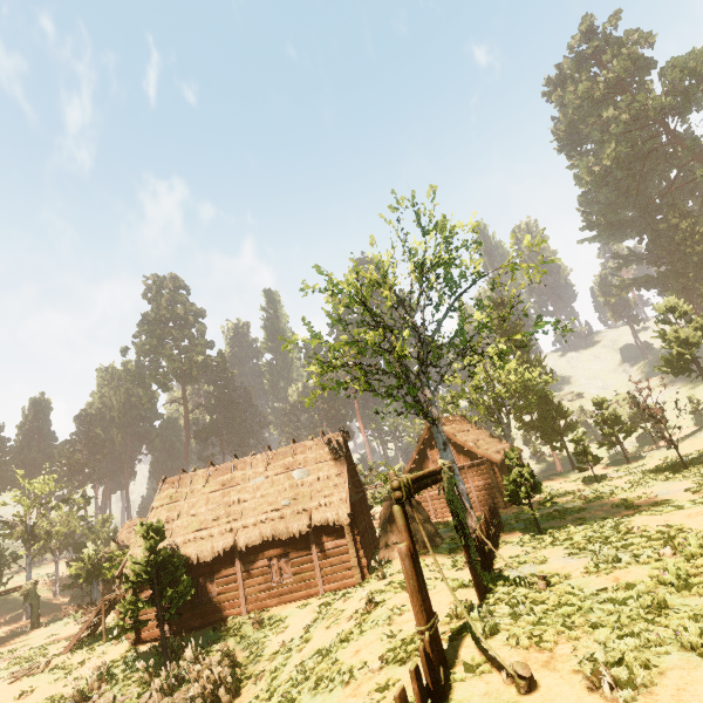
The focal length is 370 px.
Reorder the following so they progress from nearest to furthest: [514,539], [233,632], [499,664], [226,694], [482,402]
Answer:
[499,664] < [226,694] < [514,539] < [233,632] < [482,402]

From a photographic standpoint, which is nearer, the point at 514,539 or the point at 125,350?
the point at 514,539

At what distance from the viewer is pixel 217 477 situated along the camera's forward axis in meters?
24.0

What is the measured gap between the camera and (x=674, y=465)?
24370mm

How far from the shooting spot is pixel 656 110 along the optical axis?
50540mm

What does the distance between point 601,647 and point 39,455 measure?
91.4 m

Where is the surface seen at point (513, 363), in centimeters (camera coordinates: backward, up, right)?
(-3455, -121, 1510)

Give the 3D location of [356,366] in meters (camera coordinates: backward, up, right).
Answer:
(-20.95, -0.86, 0.30)

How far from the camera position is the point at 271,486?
22.0 meters

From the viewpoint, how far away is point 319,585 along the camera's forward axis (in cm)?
1860

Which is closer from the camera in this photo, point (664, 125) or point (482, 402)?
point (482, 402)

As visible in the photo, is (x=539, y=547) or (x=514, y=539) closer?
(x=539, y=547)

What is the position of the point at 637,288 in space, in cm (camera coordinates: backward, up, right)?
(-6279, 1056, 4881)

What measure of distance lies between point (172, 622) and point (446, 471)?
58.0 ft

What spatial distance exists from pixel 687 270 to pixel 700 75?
86.3ft

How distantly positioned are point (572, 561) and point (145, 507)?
3396 inches

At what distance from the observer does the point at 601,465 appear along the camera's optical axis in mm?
35891

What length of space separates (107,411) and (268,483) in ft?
239

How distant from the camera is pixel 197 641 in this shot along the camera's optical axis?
17.8 meters

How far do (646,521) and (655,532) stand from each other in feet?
9.03

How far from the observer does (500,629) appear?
8.21 m

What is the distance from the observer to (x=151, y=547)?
695 inches

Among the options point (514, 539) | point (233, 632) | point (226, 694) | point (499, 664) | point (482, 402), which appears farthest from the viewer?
point (482, 402)
